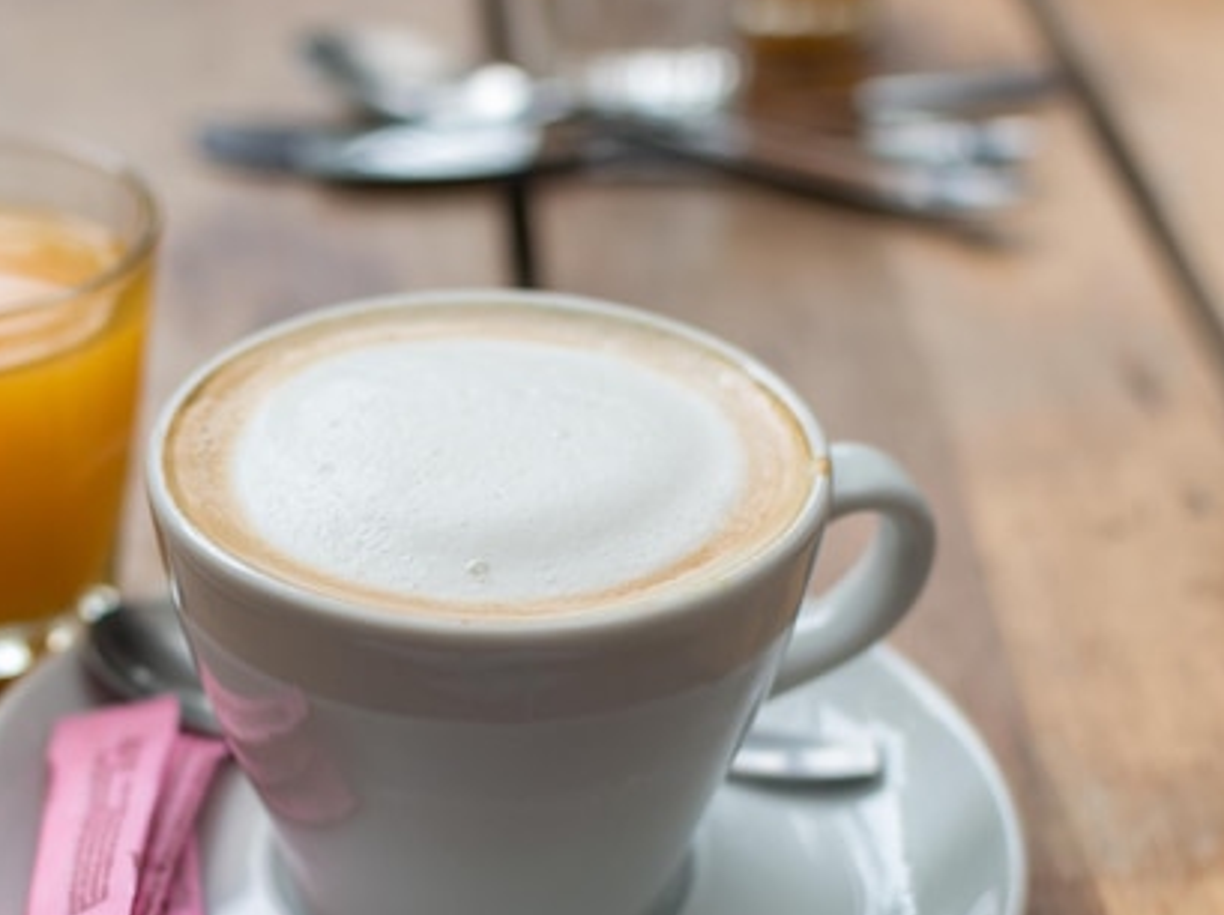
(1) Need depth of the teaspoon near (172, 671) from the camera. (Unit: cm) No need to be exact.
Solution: 54 centimetres
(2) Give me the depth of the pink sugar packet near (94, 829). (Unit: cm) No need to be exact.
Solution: 50 centimetres
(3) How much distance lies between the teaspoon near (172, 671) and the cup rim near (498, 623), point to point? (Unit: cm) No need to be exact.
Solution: 12 centimetres
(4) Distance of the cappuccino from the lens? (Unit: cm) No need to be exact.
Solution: 47 centimetres
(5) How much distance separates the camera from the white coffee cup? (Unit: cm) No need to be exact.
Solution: 44 centimetres
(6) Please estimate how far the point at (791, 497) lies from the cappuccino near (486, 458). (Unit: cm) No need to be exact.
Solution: 4 centimetres
